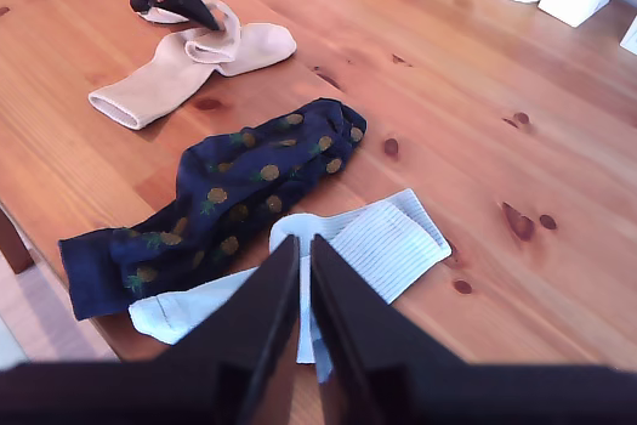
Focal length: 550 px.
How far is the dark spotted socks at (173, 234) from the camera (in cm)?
46.5
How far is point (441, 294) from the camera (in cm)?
42.6
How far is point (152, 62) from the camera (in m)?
0.580
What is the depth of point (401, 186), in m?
0.496
